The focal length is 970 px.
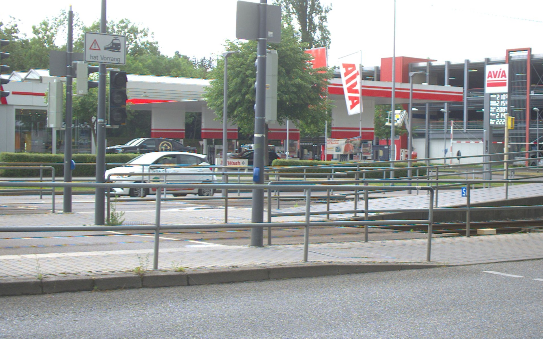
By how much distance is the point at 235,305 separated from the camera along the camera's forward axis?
8965 mm

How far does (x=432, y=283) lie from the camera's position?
10.9 meters

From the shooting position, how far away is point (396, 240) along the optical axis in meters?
14.4

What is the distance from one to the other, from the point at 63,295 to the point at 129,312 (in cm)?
92

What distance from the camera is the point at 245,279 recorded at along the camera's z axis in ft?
33.2

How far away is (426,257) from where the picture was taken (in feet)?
42.2

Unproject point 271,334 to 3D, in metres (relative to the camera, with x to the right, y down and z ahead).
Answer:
(0.02, 1.34, 7.73)

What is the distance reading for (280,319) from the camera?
8.38m

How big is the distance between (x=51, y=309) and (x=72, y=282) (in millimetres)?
657

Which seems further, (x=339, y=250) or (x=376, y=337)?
(x=339, y=250)

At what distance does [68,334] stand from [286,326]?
1.80m

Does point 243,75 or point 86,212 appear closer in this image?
point 86,212

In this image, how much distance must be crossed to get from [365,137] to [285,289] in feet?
188

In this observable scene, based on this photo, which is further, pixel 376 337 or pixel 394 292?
pixel 394 292

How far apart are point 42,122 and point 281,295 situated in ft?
175

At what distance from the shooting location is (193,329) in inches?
305

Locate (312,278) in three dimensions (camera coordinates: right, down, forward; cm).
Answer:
(47, 123, 1062)

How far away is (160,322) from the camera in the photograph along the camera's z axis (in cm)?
815

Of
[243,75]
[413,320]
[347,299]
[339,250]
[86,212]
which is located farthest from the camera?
[243,75]

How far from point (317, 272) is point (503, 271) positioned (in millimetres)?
2721

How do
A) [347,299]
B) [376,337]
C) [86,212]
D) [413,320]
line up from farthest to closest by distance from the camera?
1. [86,212]
2. [347,299]
3. [413,320]
4. [376,337]

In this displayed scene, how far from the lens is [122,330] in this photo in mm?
7770

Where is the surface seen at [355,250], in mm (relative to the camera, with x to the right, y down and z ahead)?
(1166, 1143, 13254)
